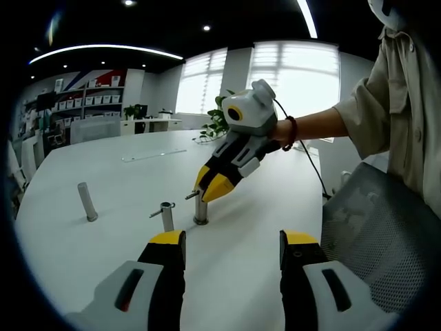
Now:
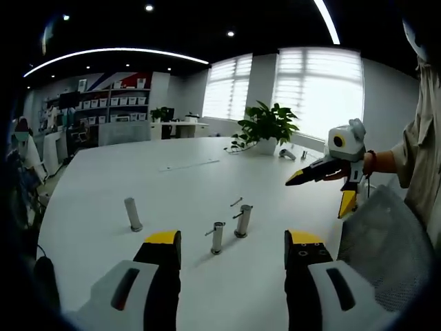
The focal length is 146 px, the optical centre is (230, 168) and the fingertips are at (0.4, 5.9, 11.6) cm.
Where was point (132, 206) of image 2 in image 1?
[86, 194]
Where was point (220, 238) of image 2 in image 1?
[171, 221]
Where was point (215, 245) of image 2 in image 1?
[167, 227]
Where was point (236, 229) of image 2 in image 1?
[194, 214]
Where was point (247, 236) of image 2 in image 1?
[208, 222]
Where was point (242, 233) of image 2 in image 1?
[201, 219]
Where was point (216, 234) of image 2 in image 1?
[164, 216]
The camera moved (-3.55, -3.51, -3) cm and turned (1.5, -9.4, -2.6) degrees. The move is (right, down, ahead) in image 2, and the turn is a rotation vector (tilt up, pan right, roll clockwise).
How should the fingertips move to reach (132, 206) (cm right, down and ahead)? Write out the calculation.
In image 1: (86, 194)
Lens distortion: too large to triangulate
Depth ≈ 20.4 cm
Right of the camera ≈ -16.9 cm
Down from the camera ≈ 6.7 cm
Offset = (right, down, depth) − fingertips = (-16.9, 6.7, 20.4) − (0.4, 5.9, 11.6) = (-17.3, 0.8, 8.8) cm
Between the fingers? no
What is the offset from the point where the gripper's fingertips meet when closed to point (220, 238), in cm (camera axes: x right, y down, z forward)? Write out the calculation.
In image 1: (171, 221)
Lens distortion: too large to triangulate
Depth ≈ 20.4 cm
Right of the camera ≈ -1.6 cm
Down from the camera ≈ 10.8 cm
Offset = (right, down, depth) − fingertips = (-1.6, 10.8, 20.4) − (0.4, 5.9, 11.6) = (-2.0, 4.9, 8.8) cm
Between the fingers? no
